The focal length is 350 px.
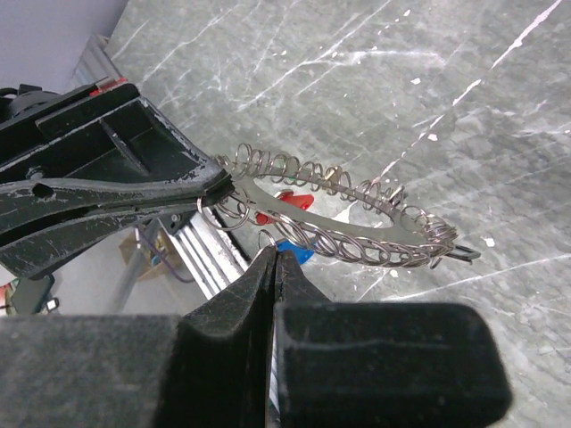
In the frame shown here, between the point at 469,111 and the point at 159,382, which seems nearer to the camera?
the point at 159,382

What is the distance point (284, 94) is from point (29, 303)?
722 millimetres

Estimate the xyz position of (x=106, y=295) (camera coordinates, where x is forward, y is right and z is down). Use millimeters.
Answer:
(633, -337, 153)

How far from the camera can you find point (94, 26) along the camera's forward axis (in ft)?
1.976

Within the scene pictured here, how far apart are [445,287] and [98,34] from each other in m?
0.683

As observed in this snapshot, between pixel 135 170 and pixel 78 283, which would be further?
pixel 78 283

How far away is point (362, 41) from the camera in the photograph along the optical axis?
0.373m

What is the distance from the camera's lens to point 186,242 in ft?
1.685

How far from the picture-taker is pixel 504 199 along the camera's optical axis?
1.025 ft

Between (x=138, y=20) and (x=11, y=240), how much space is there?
20.44 inches

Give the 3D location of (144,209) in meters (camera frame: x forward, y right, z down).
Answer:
(0.154, -0.065, -0.001)

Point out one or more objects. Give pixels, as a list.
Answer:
- red tag [290,198]
- keyring [357,234]

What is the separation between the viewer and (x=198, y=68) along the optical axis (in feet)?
1.620

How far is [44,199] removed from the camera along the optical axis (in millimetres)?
154

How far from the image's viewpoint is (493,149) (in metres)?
0.316

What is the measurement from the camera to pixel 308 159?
0.410m

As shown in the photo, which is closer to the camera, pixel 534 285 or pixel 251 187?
pixel 251 187

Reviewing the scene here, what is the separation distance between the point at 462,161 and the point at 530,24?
0.126 meters
